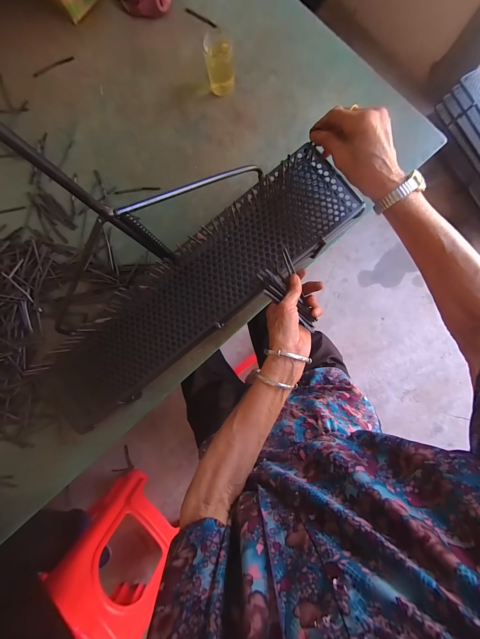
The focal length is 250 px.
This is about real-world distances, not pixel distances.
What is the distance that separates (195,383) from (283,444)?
0.225m

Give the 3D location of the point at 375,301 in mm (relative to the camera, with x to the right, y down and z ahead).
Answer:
(592, -78, 1088)

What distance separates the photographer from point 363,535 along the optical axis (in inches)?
7.88

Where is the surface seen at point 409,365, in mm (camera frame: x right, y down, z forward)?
(707, 194, 1037)

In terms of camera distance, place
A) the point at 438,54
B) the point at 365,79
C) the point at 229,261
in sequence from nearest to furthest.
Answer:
the point at 229,261
the point at 365,79
the point at 438,54

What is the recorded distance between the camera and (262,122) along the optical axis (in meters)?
0.497

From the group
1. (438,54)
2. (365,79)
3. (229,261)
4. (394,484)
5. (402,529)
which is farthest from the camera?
(438,54)

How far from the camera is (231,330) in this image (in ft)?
1.612

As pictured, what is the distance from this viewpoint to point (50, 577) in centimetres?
69.2

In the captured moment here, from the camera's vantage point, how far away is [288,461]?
0.347 m

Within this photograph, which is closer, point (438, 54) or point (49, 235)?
point (49, 235)

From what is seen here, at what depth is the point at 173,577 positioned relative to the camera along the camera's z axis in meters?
0.249

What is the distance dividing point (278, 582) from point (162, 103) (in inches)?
30.16

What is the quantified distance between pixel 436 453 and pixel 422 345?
3.029 feet

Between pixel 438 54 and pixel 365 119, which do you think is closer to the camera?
pixel 365 119

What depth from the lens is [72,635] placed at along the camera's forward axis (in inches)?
24.28

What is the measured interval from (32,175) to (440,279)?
777 millimetres

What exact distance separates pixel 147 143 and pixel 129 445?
43.15 inches

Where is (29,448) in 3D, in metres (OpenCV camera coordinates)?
(-0.439, 0.269, 0.519)

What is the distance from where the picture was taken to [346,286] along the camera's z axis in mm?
1119

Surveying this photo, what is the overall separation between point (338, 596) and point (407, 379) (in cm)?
107.0

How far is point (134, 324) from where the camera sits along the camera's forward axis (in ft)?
1.382

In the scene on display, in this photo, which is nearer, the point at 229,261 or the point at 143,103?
the point at 229,261
